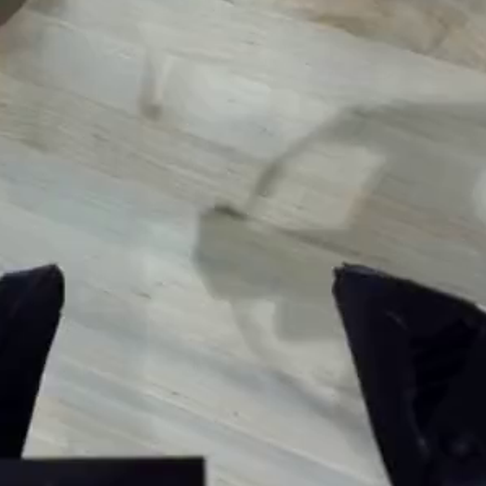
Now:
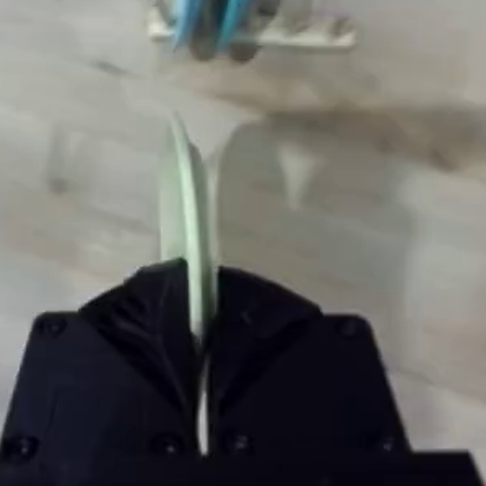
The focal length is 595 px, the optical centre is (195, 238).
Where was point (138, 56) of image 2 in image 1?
out of view
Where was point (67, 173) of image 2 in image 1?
[162, 100]
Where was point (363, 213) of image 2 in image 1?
[467, 141]
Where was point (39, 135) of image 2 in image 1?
[136, 63]
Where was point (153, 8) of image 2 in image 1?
out of view
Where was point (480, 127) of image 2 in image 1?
out of view
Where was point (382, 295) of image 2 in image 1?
[485, 227]
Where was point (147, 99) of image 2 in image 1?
[243, 24]
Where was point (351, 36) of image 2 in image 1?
out of view
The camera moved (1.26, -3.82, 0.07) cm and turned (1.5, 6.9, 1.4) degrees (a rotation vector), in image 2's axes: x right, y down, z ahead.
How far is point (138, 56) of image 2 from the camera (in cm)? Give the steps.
Same point in image 1: out of view, so can't triangulate
Depth ≈ 39.0 cm
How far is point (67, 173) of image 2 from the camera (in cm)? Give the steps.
Same point in image 1: (162, 100)
Lens distortion: small
Without the rotation = (162, 100) rotated by (-1.5, -6.9, -1.4) degrees = (86, 116)
Shift in y = 116 − 173 = -57 px
Pixels from centre = 116 − 238 = -122 px
Depth = (focal length × move down − pixels from centre × move ahead) ÷ shift = (595 × (-3.82) − (-122) × 0.07) ÷ (-57) = (-2272.9 − (-8.54)) ÷ (-57) = -2264.36 ÷ (-57) = 39.7 cm
